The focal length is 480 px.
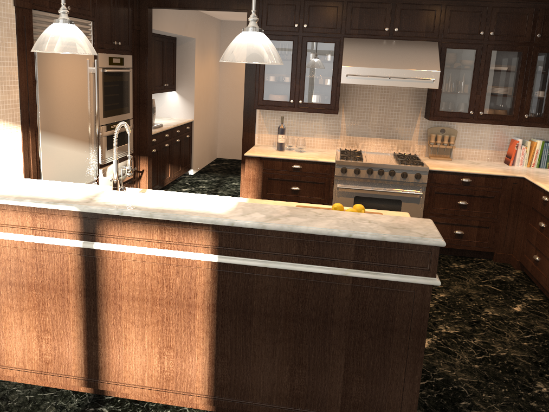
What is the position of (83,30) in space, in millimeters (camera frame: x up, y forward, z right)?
(1592, 4230, -1743)

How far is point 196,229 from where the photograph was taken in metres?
2.28

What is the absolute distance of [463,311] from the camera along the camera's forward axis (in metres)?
3.83

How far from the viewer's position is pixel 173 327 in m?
2.45

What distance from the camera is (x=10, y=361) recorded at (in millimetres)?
2651

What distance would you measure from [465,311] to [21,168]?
359 cm

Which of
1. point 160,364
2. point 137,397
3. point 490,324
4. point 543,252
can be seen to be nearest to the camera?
point 160,364

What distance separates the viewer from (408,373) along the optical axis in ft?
7.63

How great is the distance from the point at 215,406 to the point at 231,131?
6953mm

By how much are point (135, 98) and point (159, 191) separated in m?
2.49

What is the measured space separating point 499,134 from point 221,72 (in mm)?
5342

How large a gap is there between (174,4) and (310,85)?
5.93 feet

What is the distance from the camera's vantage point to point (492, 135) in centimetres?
510

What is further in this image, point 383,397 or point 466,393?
point 466,393

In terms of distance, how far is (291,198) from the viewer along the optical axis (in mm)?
4988

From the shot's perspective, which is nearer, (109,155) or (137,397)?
(137,397)

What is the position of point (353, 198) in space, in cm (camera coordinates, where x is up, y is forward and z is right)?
(8, 488, 80)

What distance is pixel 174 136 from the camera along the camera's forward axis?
6.83m

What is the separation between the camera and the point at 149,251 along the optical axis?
233 centimetres

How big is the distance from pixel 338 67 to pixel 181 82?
3.38 m

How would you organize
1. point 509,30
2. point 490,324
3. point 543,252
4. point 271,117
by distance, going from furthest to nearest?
point 271,117 → point 509,30 → point 543,252 → point 490,324

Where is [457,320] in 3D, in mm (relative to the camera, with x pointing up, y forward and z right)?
(-854, 3699, 1380)

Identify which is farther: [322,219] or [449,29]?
[449,29]
